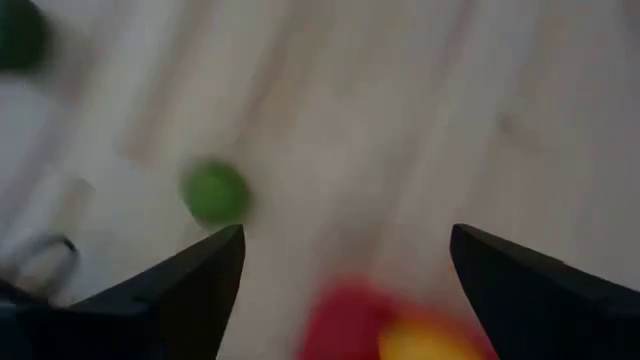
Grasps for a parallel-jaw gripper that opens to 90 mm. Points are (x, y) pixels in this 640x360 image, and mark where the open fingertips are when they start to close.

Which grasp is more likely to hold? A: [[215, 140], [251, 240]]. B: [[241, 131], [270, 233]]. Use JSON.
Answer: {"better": "A", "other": "slips"}

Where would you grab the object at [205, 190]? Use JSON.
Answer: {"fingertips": [[217, 239], [226, 153]]}

